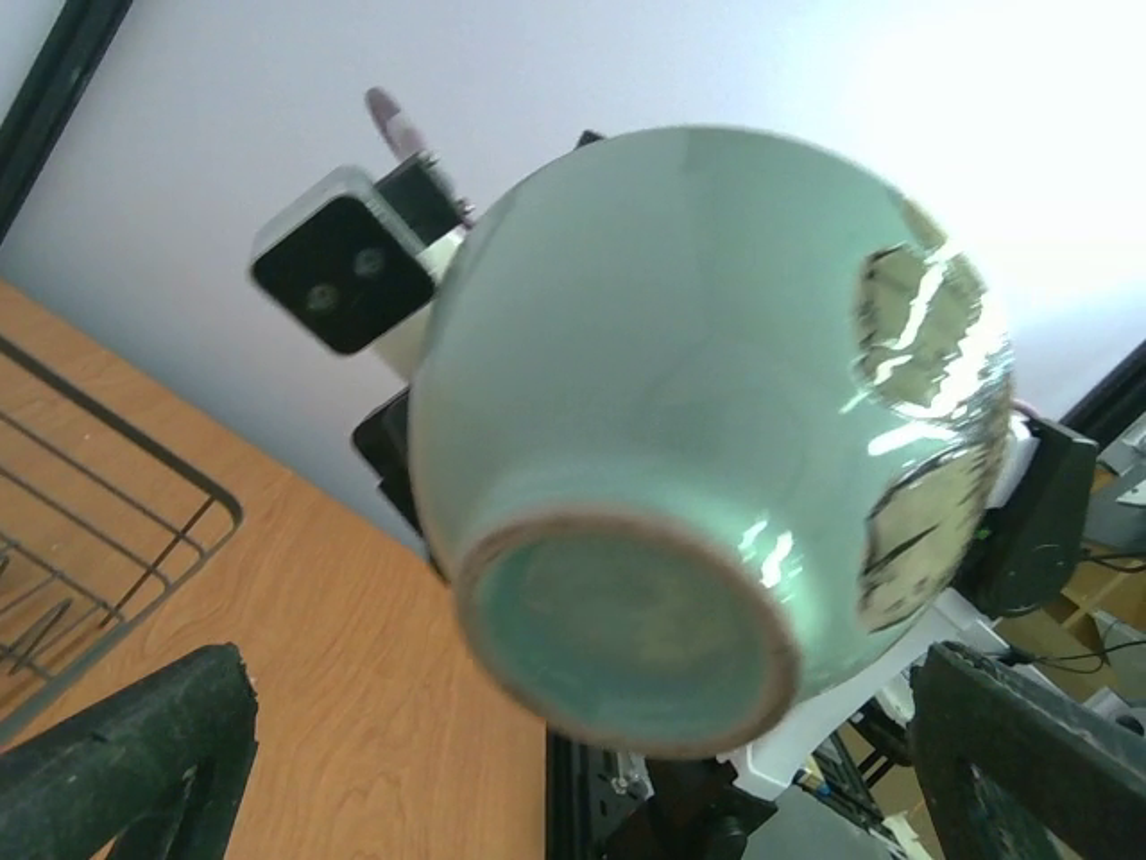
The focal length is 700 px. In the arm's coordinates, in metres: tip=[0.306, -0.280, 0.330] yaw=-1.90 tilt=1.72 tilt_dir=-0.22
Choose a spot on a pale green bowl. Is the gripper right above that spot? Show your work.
Pale green bowl: at (681, 412)
Going straight down, the gripper lands at: (577, 688)
Gap right in the picture: about -0.010 m (as if seen from straight overhead; perspective puts the point's pixel right of the landing spot)
Gap up in the picture: about 0.014 m
Picture right, in the arm's axes = (cos(yaw), sin(yaw)) = (cos(-1.90), sin(-1.90)) = (-0.323, -0.946)
Picture up, in the arm's axes = (-sin(yaw), cos(yaw)) = (0.946, -0.323)
Move = gap right * picture right + gap up * picture up = -0.010 * (-0.323, -0.946) + 0.014 * (0.946, -0.323) = (0.016, 0.005) m
Goal = tip + move = (0.306, -0.280) + (0.016, 0.005) = (0.322, -0.275) m
Distance to move = sqrt(0.016^2 + 0.005^2) = 0.017 m
Lined up (within 0.02 m)? 0.017 < 0.02, so yes
